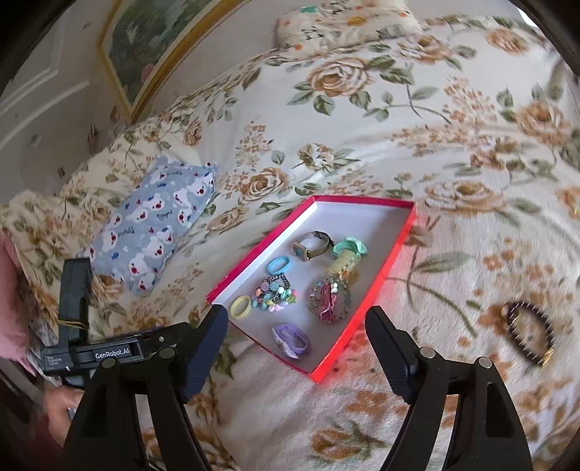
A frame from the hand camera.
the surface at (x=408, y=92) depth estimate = 41 centimetres
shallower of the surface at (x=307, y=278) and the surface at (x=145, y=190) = The surface at (x=307, y=278)
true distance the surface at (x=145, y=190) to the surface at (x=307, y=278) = 68 centimetres
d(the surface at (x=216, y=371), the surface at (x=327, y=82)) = 69 centimetres
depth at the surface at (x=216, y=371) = 26 centimetres
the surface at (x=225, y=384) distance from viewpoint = 23 centimetres
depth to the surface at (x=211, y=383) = 24 centimetres
